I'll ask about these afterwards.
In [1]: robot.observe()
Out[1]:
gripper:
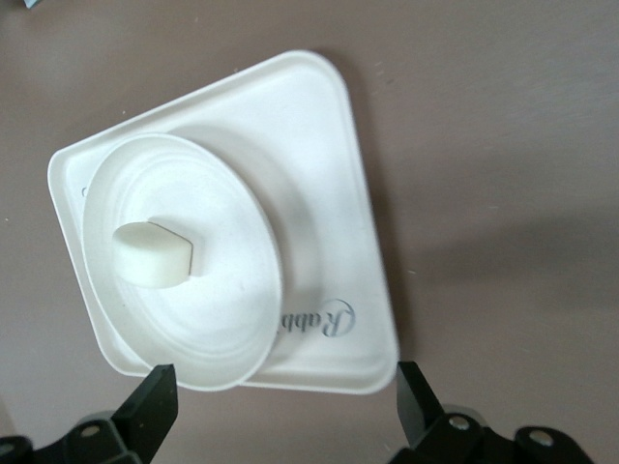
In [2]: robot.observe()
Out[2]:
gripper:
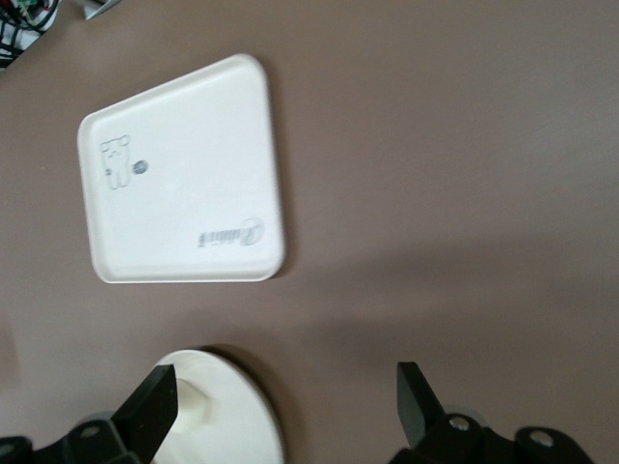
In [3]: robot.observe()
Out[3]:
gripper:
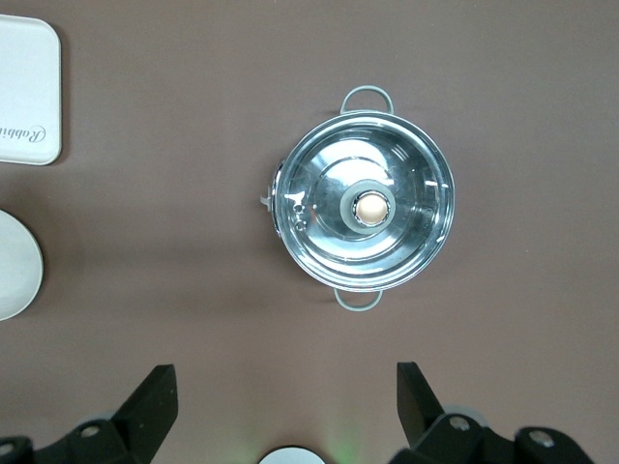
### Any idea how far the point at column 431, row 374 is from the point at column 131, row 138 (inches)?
Going straight from the point at column 431, row 374 to the point at column 131, row 138 covers 26.4 inches.

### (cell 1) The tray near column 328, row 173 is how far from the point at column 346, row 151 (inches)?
The real-world distance between the point at column 346, row 151 and the tray near column 328, row 173 is approximately 0.7 inches.

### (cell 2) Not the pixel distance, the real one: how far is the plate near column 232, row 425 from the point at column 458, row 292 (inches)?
Measured point to point, the plate near column 232, row 425 and the point at column 458, row 292 are 11.2 inches apart.

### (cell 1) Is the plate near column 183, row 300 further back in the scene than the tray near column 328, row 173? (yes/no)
Yes

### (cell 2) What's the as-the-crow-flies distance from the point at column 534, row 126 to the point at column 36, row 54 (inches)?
The point at column 534, row 126 and the point at column 36, row 54 are 25.9 inches apart.

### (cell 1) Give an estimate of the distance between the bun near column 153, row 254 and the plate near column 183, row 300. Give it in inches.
The straight-line distance between the bun near column 153, row 254 and the plate near column 183, row 300 is 2.4 inches.

